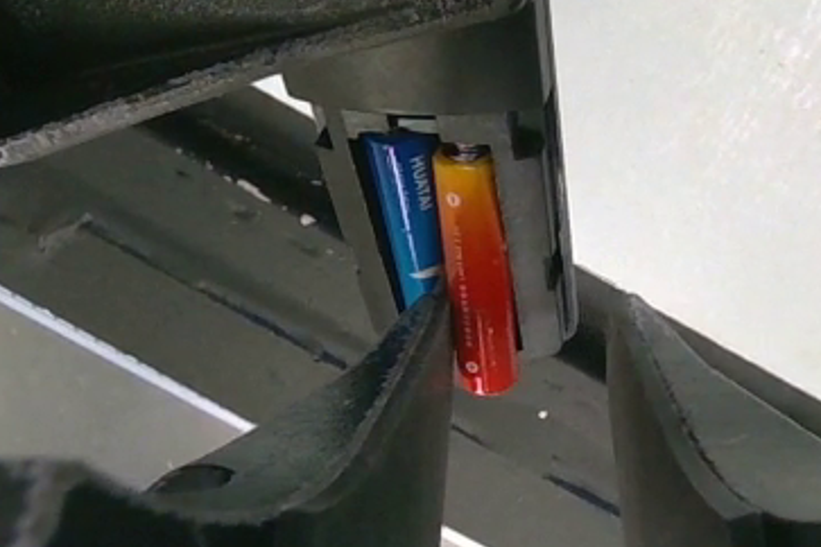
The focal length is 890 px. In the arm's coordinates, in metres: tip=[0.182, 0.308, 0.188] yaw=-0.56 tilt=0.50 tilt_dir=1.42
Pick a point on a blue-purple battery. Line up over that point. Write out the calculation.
Blue-purple battery: pixel (399, 157)
Where the gripper would land: (529, 306)
Error right in the picture ≈ -0.015 m
Error up in the picture ≈ 0.032 m
Picture right, in the arm's axes = (cos(yaw), sin(yaw)) = (cos(-0.56), sin(-0.56)) = (0.847, -0.531)
Picture up, in the arm's axes = (-sin(yaw), cos(yaw)) = (0.531, 0.847)
Move = error right * picture right + error up * picture up = -0.015 * (0.847, -0.531) + 0.032 * (0.531, 0.847) = (0.004, 0.035) m
New position = tip + move = (0.182, 0.308) + (0.004, 0.035) = (0.186, 0.343) m
Length of the move = sqrt(0.004^2 + 0.035^2) = 0.035 m
Lined up already (within 0.02 m)? 0.035 >= 0.02, so no
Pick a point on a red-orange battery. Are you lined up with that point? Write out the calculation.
Red-orange battery: pixel (473, 240)
Where the gripper would land: (529, 306)
Error right in the picture ≈ -0.004 m
Error up in the picture ≈ 0.018 m
Picture right, in the arm's axes = (cos(yaw), sin(yaw)) = (cos(-0.56), sin(-0.56)) = (0.847, -0.531)
Picture up, in the arm's axes = (-sin(yaw), cos(yaw)) = (0.531, 0.847)
Move = error right * picture right + error up * picture up = -0.004 * (0.847, -0.531) + 0.018 * (0.531, 0.847) = (0.006, 0.017) m
New position = tip + move = (0.182, 0.308) + (0.006, 0.017) = (0.188, 0.325) m
Length of the move = sqrt(0.006^2 + 0.017^2) = 0.018 m
Lined up (within 0.02 m)? 0.018 < 0.02, so yes
